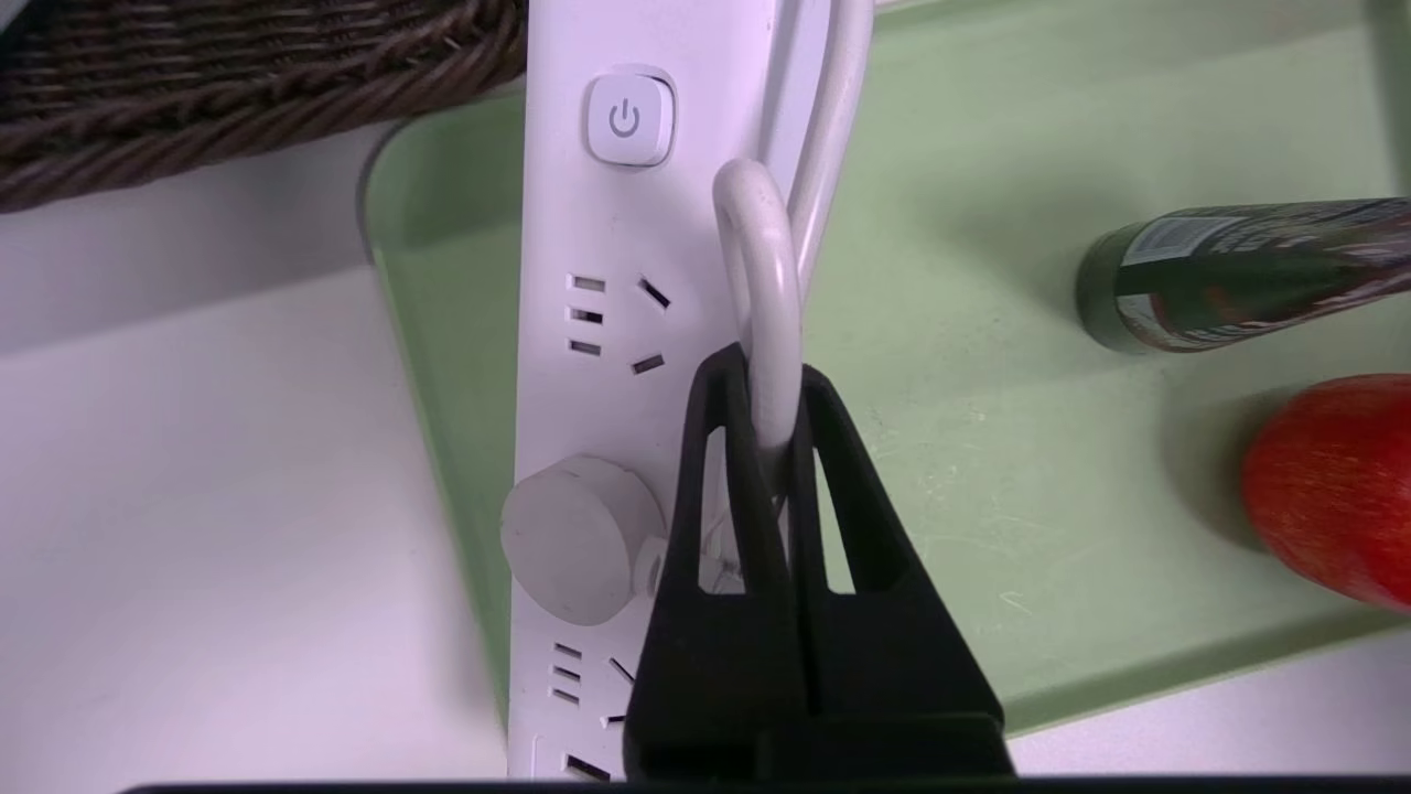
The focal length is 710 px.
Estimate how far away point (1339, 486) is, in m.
0.21
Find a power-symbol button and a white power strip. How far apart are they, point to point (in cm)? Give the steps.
Power-symbol button: pixel (629, 119), depth: about 15.5 cm
White power strip: pixel (732, 86), depth: about 15.0 cm
Offset in the image plane: about 2.3 cm
Depth offset = 15.5 - 15.0 = 0.5 cm
Straight-line distance = sqrt(offset in the image plane^2 + depth offset^2) = sqrt(2.3^2 + 0.5^2) = 2.4 cm
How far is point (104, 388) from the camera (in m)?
0.26
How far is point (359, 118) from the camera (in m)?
0.16
